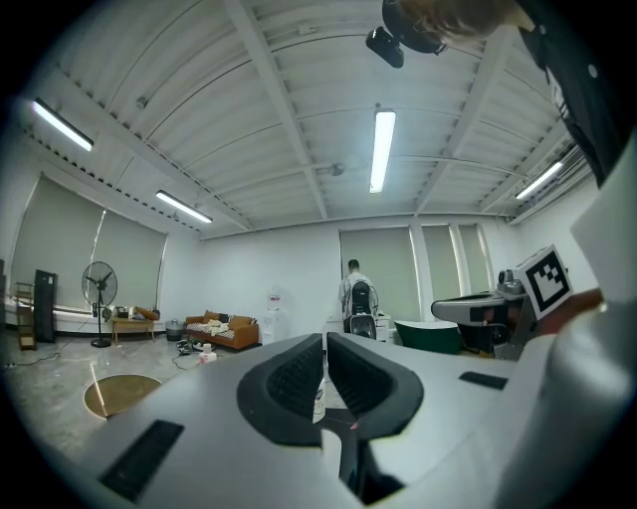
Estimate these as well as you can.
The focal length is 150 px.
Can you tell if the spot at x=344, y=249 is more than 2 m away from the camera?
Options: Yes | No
Yes
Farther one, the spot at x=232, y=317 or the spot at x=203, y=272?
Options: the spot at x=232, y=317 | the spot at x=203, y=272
the spot at x=203, y=272
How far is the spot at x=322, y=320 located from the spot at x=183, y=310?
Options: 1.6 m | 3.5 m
3.5 m
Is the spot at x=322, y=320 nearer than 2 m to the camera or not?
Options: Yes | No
No
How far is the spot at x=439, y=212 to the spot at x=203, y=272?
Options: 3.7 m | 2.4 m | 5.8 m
5.8 m
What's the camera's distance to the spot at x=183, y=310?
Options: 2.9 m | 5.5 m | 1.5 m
2.9 m
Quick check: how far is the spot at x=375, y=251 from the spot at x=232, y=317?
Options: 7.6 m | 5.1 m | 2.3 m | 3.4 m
3.4 m
